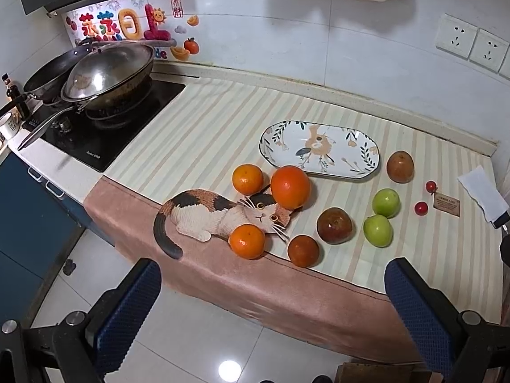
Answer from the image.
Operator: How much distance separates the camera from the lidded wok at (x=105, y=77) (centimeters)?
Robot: Estimated at 61.0 cm.
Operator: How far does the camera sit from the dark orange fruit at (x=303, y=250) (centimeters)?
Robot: Close to 44.6 cm.
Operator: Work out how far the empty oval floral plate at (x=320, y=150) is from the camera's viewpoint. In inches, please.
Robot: About 25.1 in from the camera.
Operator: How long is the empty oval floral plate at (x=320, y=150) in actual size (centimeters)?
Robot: I make the empty oval floral plate at (x=320, y=150) about 28.5 cm.
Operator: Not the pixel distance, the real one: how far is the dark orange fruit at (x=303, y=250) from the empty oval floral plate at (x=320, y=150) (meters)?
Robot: It comes to 0.276 m.
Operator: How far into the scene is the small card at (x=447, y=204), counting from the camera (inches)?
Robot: About 21.3 in from the camera.
